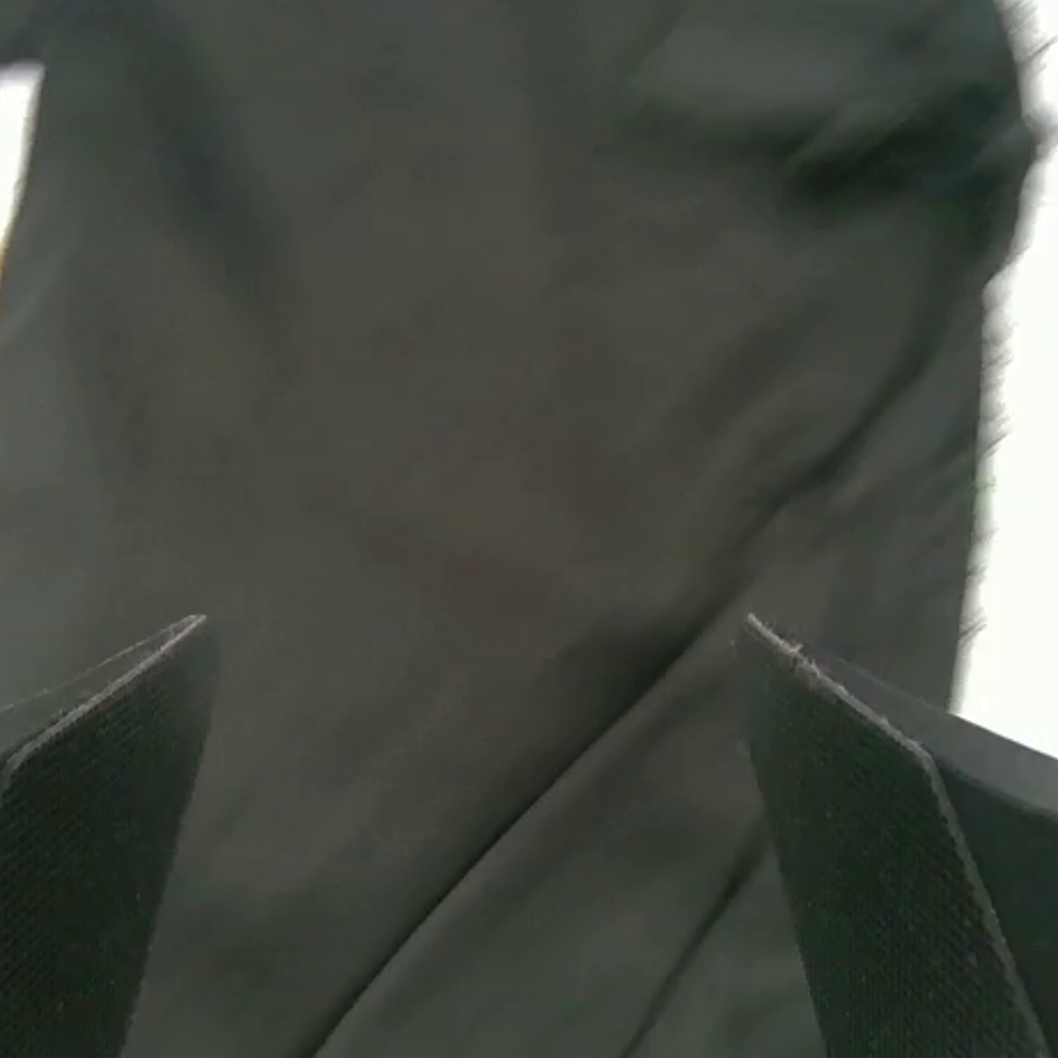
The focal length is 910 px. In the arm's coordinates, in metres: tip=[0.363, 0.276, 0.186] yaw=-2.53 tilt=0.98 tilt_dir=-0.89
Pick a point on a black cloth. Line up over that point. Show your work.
Black cloth: at (478, 327)
Where the gripper would land: (534, 627)
Gap right in the image ~ -0.019 m
Gap up in the image ~ 0.109 m
Image right, in the arm's axes = (cos(yaw), sin(yaw)) = (cos(-2.53), sin(-2.53)) = (-0.819, -0.574)
Image up, in the arm's axes = (-sin(yaw), cos(yaw)) = (0.574, -0.819)
Move = gap right * image right + gap up * image up = -0.019 * (-0.819, -0.574) + 0.109 * (0.574, -0.819) = (0.078, -0.078) m
New position = tip + move = (0.363, 0.276) + (0.078, -0.078) = (0.441, 0.198) m
Length of the move = sqrt(0.078**2 + (-0.078)**2) = 0.110 m
Lined up before the move (within 0.02 m)? 0.110 >= 0.02, so no
